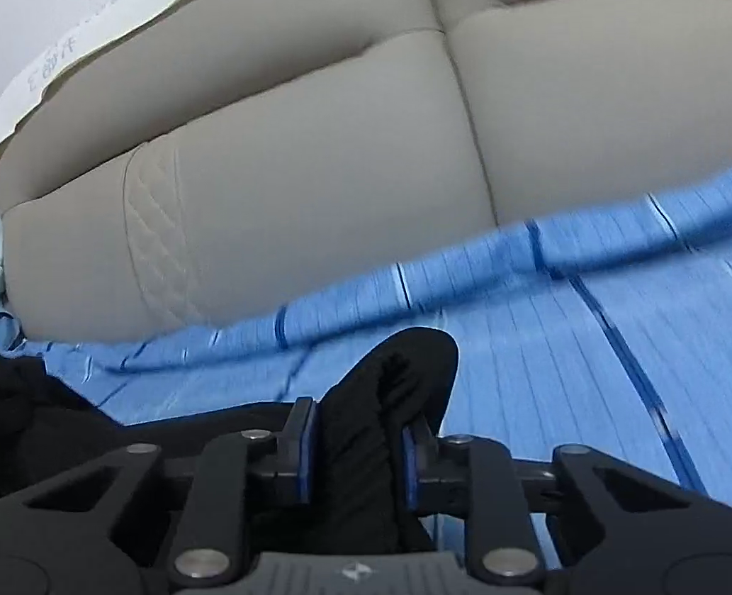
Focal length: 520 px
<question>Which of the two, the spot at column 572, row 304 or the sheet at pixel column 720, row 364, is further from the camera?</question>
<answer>The spot at column 572, row 304</answer>
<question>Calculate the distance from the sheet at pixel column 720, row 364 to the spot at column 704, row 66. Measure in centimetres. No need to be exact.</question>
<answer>31 cm</answer>
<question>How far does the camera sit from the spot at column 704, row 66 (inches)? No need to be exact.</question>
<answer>15 in</answer>
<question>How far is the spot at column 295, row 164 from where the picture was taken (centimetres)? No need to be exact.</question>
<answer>49 cm</answer>
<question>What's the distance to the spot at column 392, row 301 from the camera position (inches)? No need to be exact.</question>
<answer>15 in</answer>
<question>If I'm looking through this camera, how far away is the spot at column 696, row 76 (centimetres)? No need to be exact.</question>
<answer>37 cm</answer>
